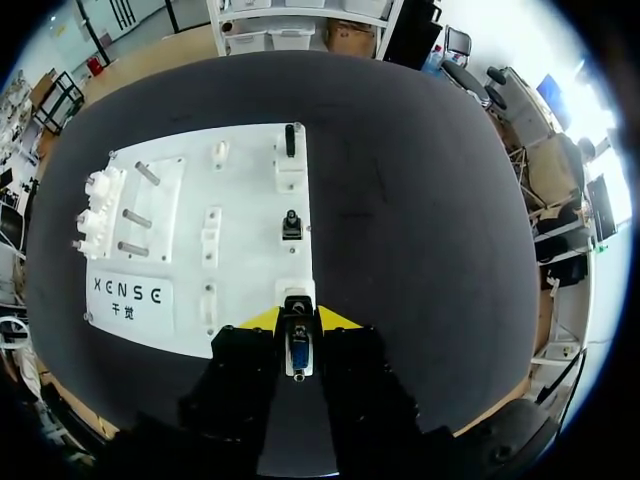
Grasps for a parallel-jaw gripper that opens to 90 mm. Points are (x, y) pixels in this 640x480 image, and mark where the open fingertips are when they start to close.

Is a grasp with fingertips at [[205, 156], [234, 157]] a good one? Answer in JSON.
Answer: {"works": true}

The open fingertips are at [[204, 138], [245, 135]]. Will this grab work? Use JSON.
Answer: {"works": false, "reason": "misses"}

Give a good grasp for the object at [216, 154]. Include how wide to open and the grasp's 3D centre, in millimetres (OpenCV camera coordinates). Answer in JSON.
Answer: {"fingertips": [[206, 155], [235, 155]], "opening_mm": 35, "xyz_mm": [-96, -85, 206]}

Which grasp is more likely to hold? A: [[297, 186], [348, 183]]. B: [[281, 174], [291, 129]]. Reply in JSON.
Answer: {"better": "B", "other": "misses"}

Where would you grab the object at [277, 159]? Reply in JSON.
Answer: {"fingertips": [[264, 154], [316, 150]]}

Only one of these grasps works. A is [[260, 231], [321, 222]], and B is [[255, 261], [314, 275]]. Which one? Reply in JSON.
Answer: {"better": "A", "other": "misses"}

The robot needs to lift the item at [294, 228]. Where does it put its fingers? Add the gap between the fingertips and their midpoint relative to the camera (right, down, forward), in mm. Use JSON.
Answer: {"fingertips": [[271, 230], [314, 230]], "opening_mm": 39, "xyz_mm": [-14, -3, 189]}

